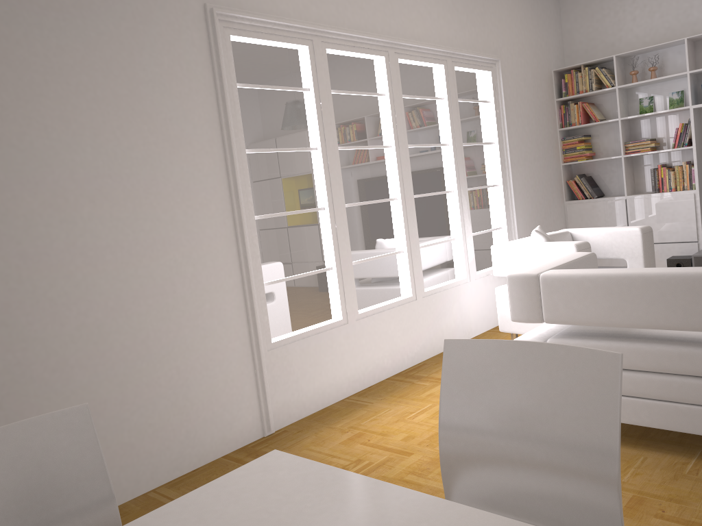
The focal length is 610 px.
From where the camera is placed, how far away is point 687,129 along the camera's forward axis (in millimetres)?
5994

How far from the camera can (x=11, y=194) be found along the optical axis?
2653 millimetres

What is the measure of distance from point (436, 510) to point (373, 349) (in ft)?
10.5

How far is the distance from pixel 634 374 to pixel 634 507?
651 mm

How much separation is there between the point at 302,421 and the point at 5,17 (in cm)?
267

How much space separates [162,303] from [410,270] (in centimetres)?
215

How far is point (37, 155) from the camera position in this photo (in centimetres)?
274

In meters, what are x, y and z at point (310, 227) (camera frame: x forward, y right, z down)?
(4.03, -0.27, -0.15)

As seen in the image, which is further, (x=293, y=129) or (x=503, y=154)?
(x=503, y=154)

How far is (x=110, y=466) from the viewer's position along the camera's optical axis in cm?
294

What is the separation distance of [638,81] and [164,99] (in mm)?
4972

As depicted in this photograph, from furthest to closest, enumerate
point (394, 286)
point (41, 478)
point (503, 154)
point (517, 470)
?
point (503, 154) → point (394, 286) → point (517, 470) → point (41, 478)

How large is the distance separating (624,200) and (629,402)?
4069mm

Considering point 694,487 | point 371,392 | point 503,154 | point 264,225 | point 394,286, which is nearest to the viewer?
point 694,487

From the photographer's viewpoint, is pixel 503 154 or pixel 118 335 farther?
pixel 503 154

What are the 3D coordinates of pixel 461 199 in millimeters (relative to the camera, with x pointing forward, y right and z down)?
(5298, 959, -442)

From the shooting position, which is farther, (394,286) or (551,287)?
(394,286)

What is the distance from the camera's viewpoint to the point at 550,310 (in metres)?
3.05

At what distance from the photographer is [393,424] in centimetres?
356

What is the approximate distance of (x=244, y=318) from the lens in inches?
140

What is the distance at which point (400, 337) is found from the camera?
15.1ft

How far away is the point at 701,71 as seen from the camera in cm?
583

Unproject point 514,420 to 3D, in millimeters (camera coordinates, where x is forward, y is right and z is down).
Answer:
(1524, 410, 428)
